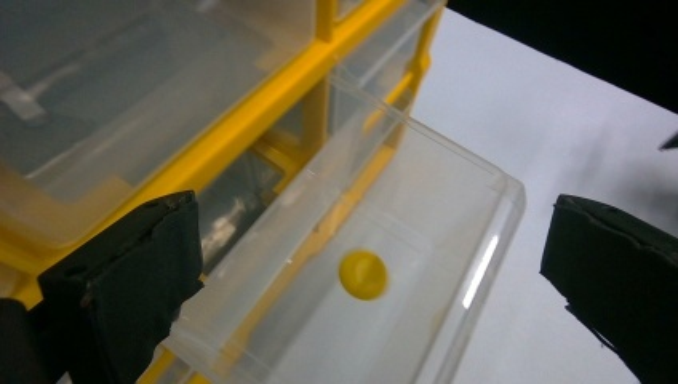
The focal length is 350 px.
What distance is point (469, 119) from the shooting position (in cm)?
42.0

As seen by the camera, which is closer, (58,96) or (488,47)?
(58,96)

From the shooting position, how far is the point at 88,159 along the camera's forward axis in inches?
3.22

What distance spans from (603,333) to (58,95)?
124 mm

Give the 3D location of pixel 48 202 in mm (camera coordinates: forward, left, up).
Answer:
(79, 67, -2)

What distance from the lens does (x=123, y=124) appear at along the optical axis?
8.4 centimetres

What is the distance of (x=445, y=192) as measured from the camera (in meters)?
0.16

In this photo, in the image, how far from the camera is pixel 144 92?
0.09 metres

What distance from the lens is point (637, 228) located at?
7.0 centimetres

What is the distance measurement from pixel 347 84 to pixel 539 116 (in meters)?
0.38

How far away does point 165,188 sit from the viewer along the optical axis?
0.10 meters

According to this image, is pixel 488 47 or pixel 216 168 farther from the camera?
pixel 488 47

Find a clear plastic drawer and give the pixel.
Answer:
(360,264)

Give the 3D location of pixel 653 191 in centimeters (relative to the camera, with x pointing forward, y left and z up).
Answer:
(38.8, -35.4, 0.1)

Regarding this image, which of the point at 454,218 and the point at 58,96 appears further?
the point at 454,218

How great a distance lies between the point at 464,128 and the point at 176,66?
1.241 ft

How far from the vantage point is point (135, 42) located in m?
0.08
